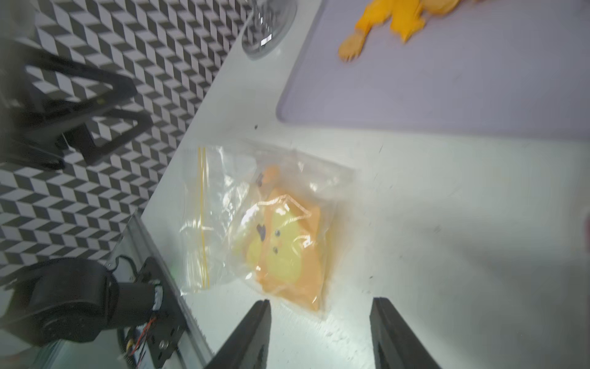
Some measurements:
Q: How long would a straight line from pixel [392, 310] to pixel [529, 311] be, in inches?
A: 4.9
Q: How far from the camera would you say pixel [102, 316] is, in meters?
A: 0.268
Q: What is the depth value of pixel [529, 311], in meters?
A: 0.132
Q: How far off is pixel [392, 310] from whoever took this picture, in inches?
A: 3.2
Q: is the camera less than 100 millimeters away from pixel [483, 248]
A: No.
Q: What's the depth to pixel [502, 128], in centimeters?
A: 17.0
